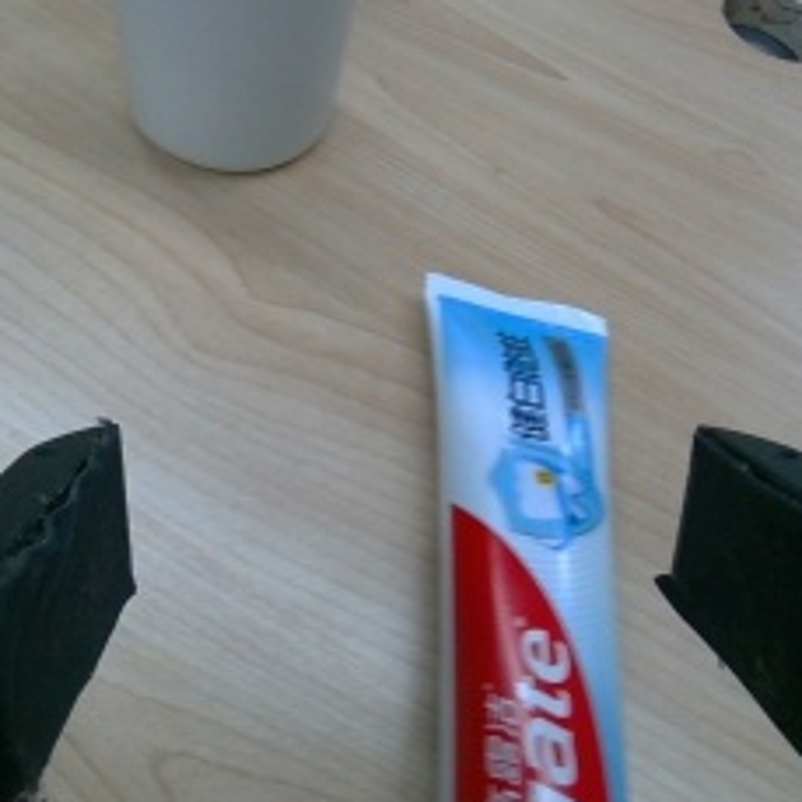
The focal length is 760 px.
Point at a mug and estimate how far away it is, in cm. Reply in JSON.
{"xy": [236, 71], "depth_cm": 21.0}
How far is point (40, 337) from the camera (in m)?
0.21
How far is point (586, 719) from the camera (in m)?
0.15
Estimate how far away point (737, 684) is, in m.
0.19
